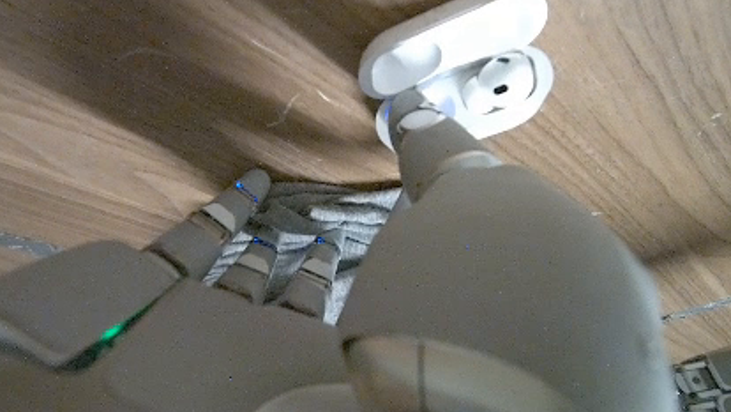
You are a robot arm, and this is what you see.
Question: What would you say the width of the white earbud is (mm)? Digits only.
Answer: 17

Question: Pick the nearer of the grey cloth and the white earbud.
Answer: white earbud

